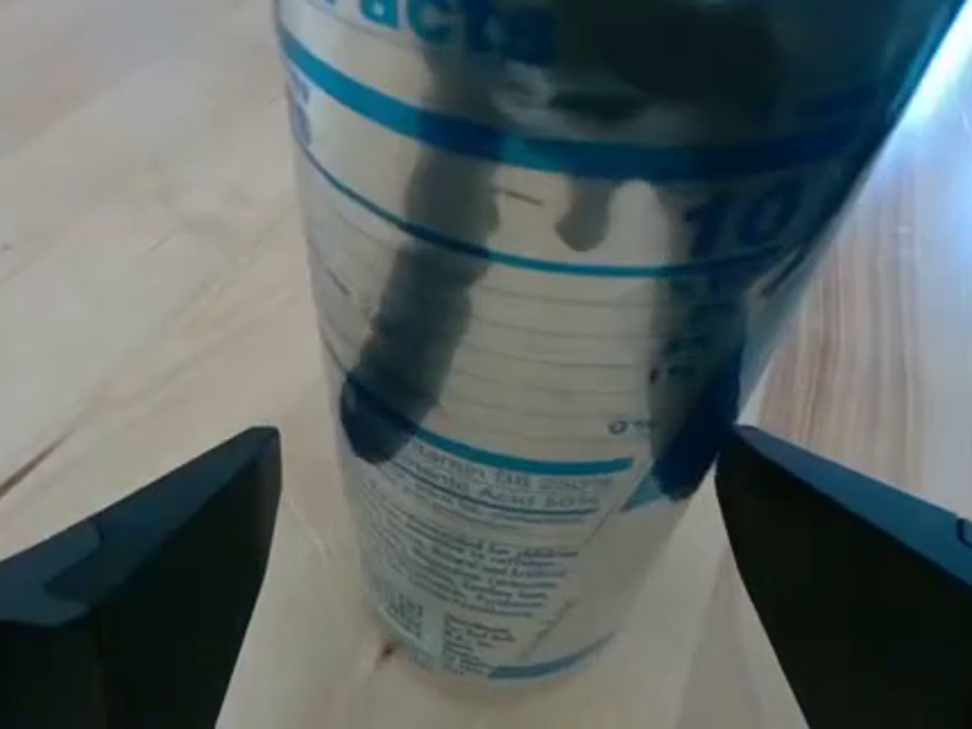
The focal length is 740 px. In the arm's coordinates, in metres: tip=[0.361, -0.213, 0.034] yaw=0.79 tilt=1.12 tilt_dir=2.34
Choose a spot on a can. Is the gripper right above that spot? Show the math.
Can: pixel (599, 91)
Going straight down, the gripper lands at: (463, 580)
Gap right in the image ≈ -0.002 m
Gap up in the image ≈ -0.019 m, after correcting for the viewing angle (in raw pixels, the point is above the landing spot)
Image right, in the arm's axes = (cos(yaw), sin(yaw)) = (cos(0.79), sin(0.79)) = (0.704, 0.710)
Image up, in the arm's axes = (-sin(yaw), cos(yaw)) = (-0.710, 0.704)
Move = gap right × image right + gap up × image up = -0.002 × (0.704, 0.710) + (-0.019) × (-0.710, 0.704) = (0.012, -0.015) m
New position = tip + move = (0.361, -0.213) + (0.012, -0.015) = (0.373, -0.228) m
Length of the move = √(0.012² + (-0.015)²) = 0.019 m
Lined up (within 0.02 m)? 0.019 < 0.02, so yes
